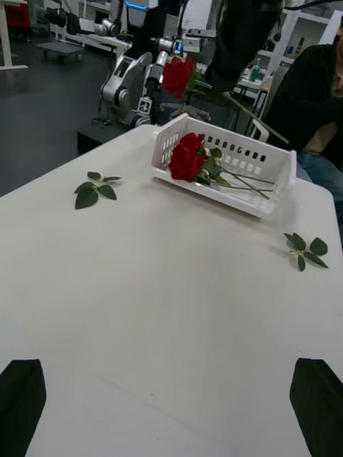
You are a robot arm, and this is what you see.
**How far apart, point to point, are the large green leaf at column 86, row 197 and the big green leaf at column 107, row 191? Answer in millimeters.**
Best guess: 60 mm.

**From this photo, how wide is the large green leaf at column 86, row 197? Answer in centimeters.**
5.5 cm

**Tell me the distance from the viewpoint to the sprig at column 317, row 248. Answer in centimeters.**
Somewhere near 66.1 cm.

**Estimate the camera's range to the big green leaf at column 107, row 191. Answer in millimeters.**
668 mm, roughly.

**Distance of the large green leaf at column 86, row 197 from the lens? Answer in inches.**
It's 24.7 in away.

